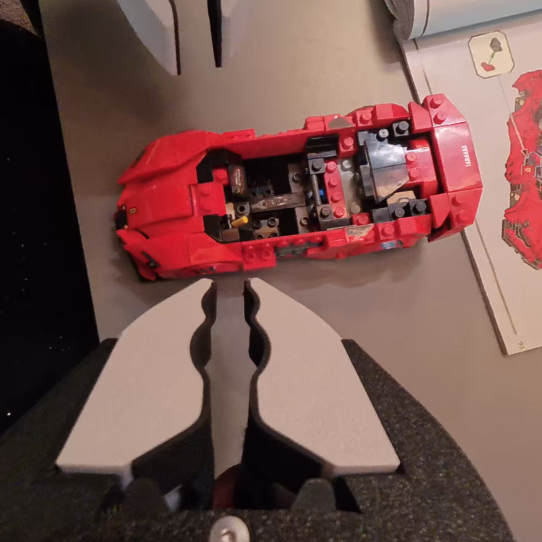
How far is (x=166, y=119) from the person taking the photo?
194 millimetres

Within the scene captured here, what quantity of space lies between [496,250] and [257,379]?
0.565ft

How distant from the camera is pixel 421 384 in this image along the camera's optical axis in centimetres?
17.7

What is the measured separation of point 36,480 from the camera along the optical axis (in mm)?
53

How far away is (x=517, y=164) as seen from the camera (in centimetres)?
20.9

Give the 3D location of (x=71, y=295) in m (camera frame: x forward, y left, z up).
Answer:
(0.168, 0.107, -0.014)

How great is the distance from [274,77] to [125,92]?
85mm

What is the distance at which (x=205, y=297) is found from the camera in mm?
112

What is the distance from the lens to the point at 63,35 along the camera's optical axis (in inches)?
7.78

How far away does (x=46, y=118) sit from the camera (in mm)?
190

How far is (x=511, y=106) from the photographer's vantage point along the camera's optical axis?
21.6cm

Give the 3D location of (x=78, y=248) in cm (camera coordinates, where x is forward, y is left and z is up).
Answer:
(17.4, 10.5, 1.1)

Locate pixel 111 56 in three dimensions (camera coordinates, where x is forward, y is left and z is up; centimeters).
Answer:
(19.8, 9.3, 12.1)

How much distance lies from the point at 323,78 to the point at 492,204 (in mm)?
116

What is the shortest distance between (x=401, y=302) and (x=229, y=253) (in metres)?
0.10

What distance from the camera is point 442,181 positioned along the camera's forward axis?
171mm
